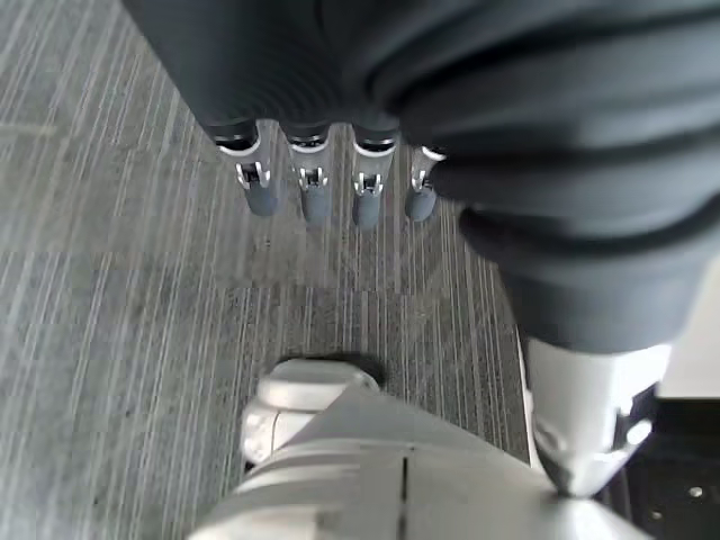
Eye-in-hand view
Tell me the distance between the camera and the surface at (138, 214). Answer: Approximately 61.6 cm.
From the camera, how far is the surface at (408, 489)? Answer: The surface at (408, 489) sits about 10.1 cm away.
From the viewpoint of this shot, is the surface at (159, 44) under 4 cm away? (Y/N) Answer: N
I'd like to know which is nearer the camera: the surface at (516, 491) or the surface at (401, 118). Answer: the surface at (401, 118)
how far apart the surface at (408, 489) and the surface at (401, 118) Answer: Best guess: 9.6 cm.
